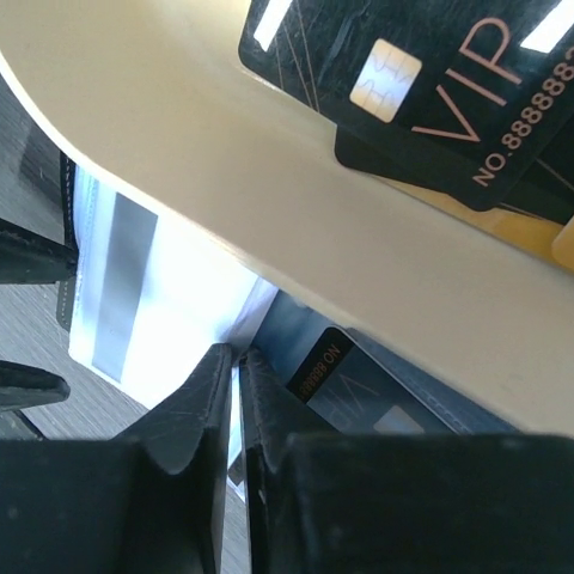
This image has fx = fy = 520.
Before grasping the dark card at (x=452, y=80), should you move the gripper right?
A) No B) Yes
B)
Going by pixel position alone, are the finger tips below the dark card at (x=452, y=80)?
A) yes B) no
A)
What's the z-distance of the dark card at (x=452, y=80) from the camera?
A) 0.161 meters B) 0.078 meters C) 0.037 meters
B)
